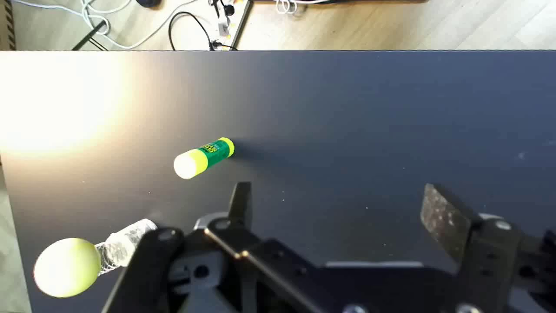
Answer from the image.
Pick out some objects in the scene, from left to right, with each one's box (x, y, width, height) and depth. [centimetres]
clear plastic bottle: [95, 219, 62, 57], 49.4 cm
green glue stick: [174, 137, 61, 42], 37.9 cm

